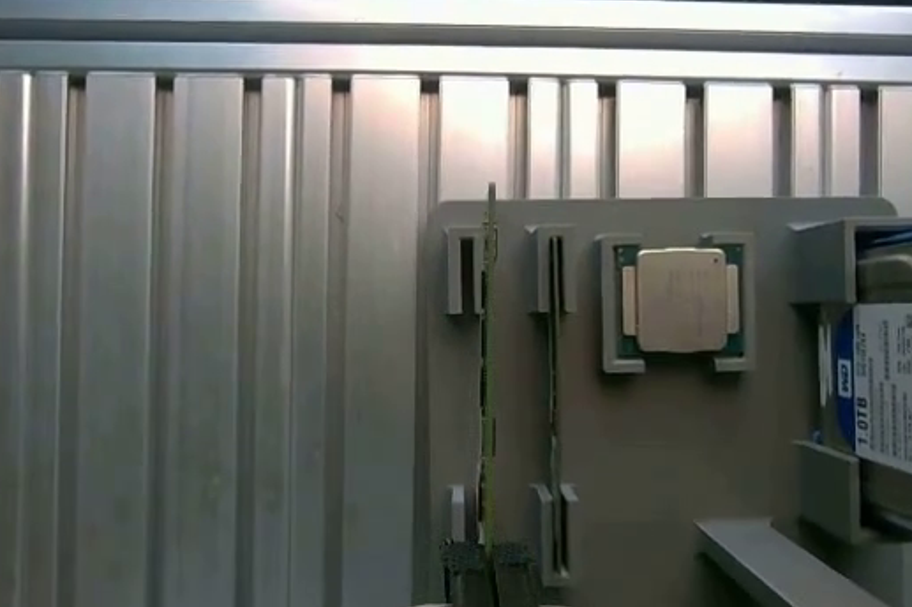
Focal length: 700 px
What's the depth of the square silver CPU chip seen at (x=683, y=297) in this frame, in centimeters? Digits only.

28.9

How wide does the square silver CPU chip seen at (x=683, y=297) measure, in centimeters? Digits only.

3.8

